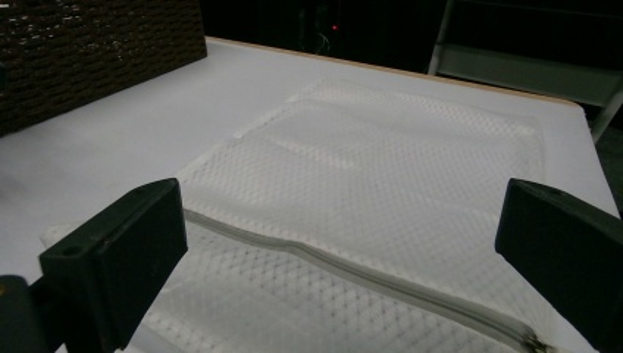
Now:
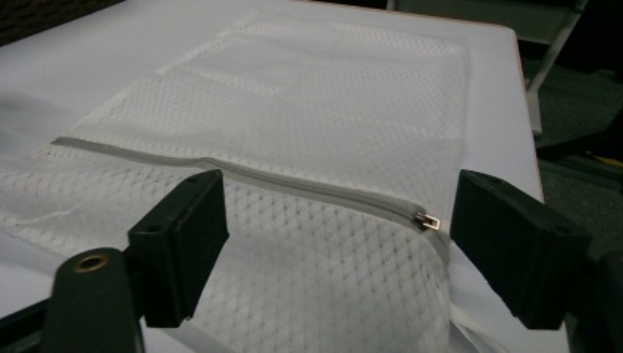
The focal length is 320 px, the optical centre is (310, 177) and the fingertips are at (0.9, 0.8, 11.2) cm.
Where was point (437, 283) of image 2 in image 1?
out of view
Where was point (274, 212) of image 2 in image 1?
[371, 315]
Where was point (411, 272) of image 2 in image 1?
out of view
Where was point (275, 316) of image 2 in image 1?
out of view
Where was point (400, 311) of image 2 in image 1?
out of view
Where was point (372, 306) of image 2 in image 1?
out of view
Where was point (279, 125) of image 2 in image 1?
[359, 205]
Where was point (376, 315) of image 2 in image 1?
out of view
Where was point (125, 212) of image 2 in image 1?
[220, 294]
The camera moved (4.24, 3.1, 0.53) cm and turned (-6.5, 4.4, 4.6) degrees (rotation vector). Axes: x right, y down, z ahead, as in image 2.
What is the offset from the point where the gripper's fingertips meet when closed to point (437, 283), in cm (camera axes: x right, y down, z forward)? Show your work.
Match in image 1: out of view, so can't triangulate
Estimated depth ≈ 14.0 cm
Right of the camera = (x − centre x) × depth / focal length = (437 − 310) × 14.0 / 320 = 5.6 cm
Down from the camera = (y − centre y) × depth / focal length = (283 − 177) × 14.0 / 320 = 4.6 cm
From the fingertips = (right, down, depth) − fingertips = (5.6, 4.6, 14.0) − (0.9, 0.8, 11.2) = (4.7, 3.8, 2.8) cm
Between the fingers? no
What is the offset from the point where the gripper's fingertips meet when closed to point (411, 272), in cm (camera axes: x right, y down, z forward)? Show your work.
Match in image 1: out of view, so can't triangulate
Estimated depth ≈ 13.8 cm
Right of the camera = (x − centre x) × depth / focal length = (411 − 310) × 13.8 / 320 = 4.4 cm
Down from the camera = (y − centre y) × depth / focal length = (272 − 177) × 13.8 / 320 = 4.1 cm
From the fingertips = (right, down, depth) − fingertips = (4.4, 4.1, 13.8) − (0.9, 0.8, 11.2) = (3.5, 3.3, 2.6) cm
Between the fingers? no
